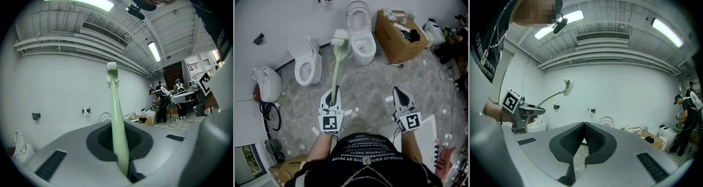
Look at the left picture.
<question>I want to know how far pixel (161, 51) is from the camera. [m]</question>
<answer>1.48 m</answer>
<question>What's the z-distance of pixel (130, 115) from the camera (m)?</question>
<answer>1.62 m</answer>
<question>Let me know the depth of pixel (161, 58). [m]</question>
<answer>1.81 m</answer>
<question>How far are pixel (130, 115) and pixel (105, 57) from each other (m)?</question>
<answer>1.98 m</answer>
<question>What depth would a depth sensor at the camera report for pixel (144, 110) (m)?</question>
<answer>2.38 m</answer>
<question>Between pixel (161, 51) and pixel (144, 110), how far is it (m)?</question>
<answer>2.65 m</answer>
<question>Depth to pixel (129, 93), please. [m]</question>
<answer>2.07 m</answer>
